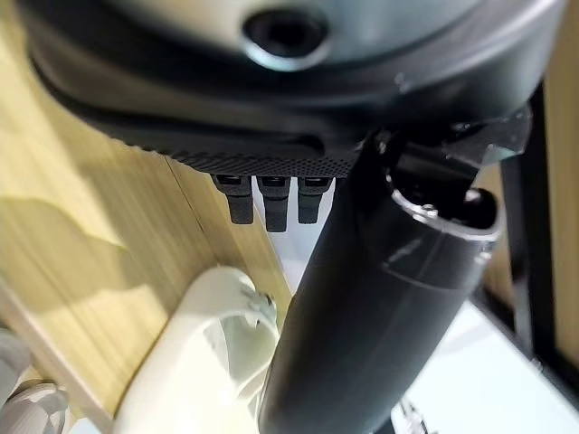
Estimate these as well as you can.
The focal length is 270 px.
1. Give me the range from the camera to point (x=299, y=303).
(A) 11.3 cm
(B) 3.8 cm
(C) 6.6 cm
(C) 6.6 cm
2. Give me the range from the camera to point (x=134, y=302).
(A) 20.5 cm
(B) 9.6 cm
(A) 20.5 cm
3. Give me the range from the camera to point (x=113, y=235).
(A) 50.7 cm
(B) 32.1 cm
(C) 20.4 cm
(C) 20.4 cm
4. Give me the range from the camera to point (x=33, y=80).
(A) 9.2 cm
(B) 4.8 cm
(C) 17.6 cm
(C) 17.6 cm
5. Give me the range from the camera to point (x=23, y=116).
(A) 24.8 cm
(B) 54.1 cm
(C) 16.8 cm
(D) 36.6 cm
(C) 16.8 cm
6. Give me the range from the camera to point (x=369, y=54).
(A) 8.4 cm
(B) 4.1 cm
(B) 4.1 cm
7. Find the distance between point (x=299, y=303) and point (x=134, y=302).
(A) 11.3 cm
(B) 19.1 cm
(B) 19.1 cm
